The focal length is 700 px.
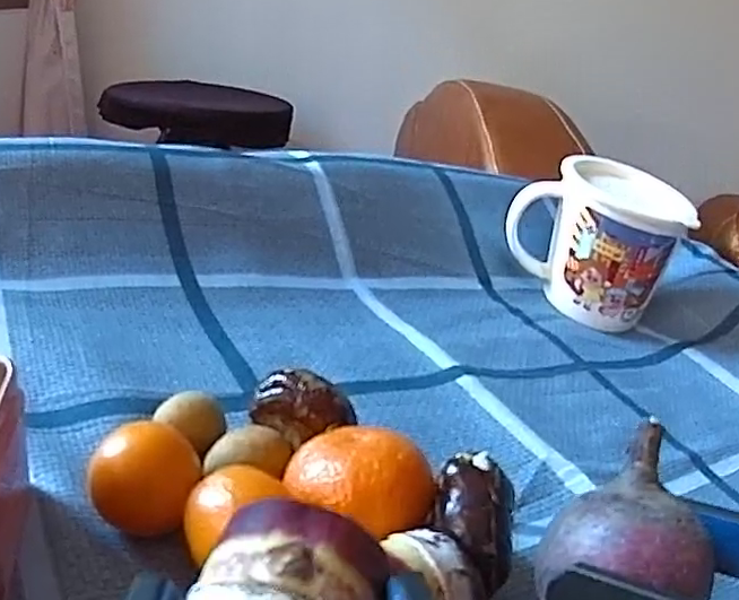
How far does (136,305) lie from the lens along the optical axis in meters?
0.327

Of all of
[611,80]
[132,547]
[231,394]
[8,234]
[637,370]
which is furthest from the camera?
[611,80]

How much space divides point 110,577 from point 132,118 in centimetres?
194.8

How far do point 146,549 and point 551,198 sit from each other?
1.282 feet

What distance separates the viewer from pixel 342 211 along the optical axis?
1.445 ft

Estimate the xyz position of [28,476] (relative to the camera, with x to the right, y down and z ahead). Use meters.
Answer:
(-0.108, 0.054, 0.194)

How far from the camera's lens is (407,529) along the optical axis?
0.638 ft

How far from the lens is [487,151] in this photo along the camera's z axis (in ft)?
4.462

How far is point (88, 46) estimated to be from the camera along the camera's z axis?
2294 mm

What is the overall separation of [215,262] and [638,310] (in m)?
0.288

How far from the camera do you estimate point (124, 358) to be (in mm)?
283

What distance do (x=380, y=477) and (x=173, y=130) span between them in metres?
1.927

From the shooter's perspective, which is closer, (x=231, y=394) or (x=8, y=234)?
(x=231, y=394)

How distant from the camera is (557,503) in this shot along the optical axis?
26.0cm

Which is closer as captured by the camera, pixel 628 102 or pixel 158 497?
pixel 158 497

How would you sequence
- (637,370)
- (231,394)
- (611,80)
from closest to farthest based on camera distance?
1. (231,394)
2. (637,370)
3. (611,80)

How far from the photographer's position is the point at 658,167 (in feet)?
8.272

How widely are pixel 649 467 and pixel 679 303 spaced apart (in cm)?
36.2

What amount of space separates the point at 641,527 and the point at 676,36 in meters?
2.665

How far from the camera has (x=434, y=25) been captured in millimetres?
2337

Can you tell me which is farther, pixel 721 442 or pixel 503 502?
pixel 721 442

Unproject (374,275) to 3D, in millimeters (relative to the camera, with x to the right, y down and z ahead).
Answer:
(3, -15, 429)

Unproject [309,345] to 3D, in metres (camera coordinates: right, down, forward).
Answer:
(-0.029, 0.022, 0.336)
